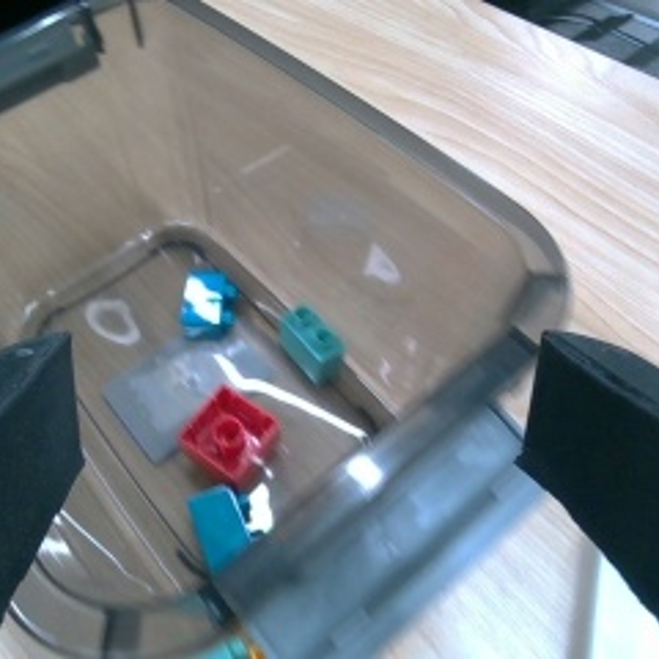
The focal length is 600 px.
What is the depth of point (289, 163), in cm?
24.5
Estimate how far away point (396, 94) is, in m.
0.401
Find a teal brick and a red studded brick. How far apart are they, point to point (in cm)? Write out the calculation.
Teal brick: pixel (311, 341), depth ≈ 27.8 cm
Red studded brick: pixel (226, 435), depth ≈ 26.3 cm
Offset across the image ≈ 5.6 cm
Depth offset = 27.8 − 26.3 = 1.5 cm
Straight-line distance = √(offset across the image² + depth offset²) = √(5.6² + 1.5²) = 5.8 cm
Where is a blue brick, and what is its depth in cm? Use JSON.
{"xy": [207, 300], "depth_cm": 29.7}
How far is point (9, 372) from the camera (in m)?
0.082
